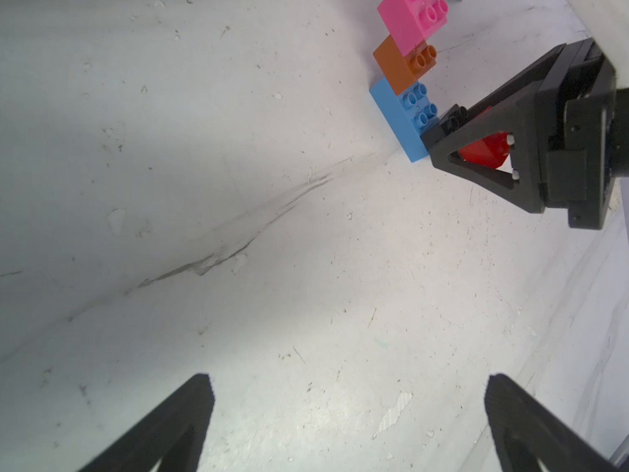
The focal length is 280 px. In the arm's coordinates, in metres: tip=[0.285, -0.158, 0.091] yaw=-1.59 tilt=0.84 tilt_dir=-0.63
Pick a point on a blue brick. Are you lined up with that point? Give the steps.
Blue brick: pixel (407, 110)
Spot straight below the gripper: (282, 350)
Error right in the picture ~ 0.079 m
Error up in the picture ~ 0.154 m
Picture right, in the arm's axes = (cos(yaw), sin(yaw)) = (cos(-1.59), sin(-1.59)) = (-0.019, -1.000)
Picture up, in the arm's axes = (-sin(yaw), cos(yaw)) = (1.000, -0.019)
Move = error right * picture right + error up * picture up = 0.079 * (-0.019, -1.000) + 0.154 * (1.000, -0.019) = (0.152, -0.082) m
New position = tip + move = (0.285, -0.158) + (0.152, -0.082) = (0.437, -0.240) m
Distance to move = sqrt(0.152**2 + (-0.082)**2) = 0.173 m
Lined up (within 0.02 m)? 0.173 >= 0.02, so no
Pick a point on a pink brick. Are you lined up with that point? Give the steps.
Pink brick: pixel (413, 12)
Spot straight below the gripper: (282, 350)
Error right in the picture ~ 0.050 m
Error up in the picture ~ 0.184 m
Picture right, in the arm's axes = (cos(yaw), sin(yaw)) = (cos(-1.59), sin(-1.59)) = (-0.019, -1.000)
Picture up, in the arm's axes = (-sin(yaw), cos(yaw)) = (1.000, -0.019)
Move = error right * picture right + error up * picture up = 0.050 * (-0.019, -1.000) + 0.184 * (1.000, -0.019) = (0.183, -0.053) m
New position = tip + move = (0.285, -0.158) + (0.183, -0.053) = (0.468, -0.211) m
Distance to move = sqrt(0.183**2 + (-0.053)**2) = 0.191 m
Lined up (within 0.02 m)? 0.191 >= 0.02, so no
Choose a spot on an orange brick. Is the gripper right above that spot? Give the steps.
Orange brick: pixel (405, 68)
Spot straight below the gripper: (282, 350)
Error right in the picture ~ 0.063 m
Error up in the picture ~ 0.168 m
Picture right, in the arm's axes = (cos(yaw), sin(yaw)) = (cos(-1.59), sin(-1.59)) = (-0.019, -1.000)
Picture up, in the arm's axes = (-sin(yaw), cos(yaw)) = (1.000, -0.019)
Move = error right * picture right + error up * picture up = 0.063 * (-0.019, -1.000) + 0.168 * (1.000, -0.019) = (0.167, -0.066) m
New position = tip + move = (0.285, -0.158) + (0.167, -0.066) = (0.452, -0.224) m
Distance to move = sqrt(0.167**2 + (-0.066)**2) = 0.180 m
Lined up (within 0.02 m)? 0.180 >= 0.02, so no
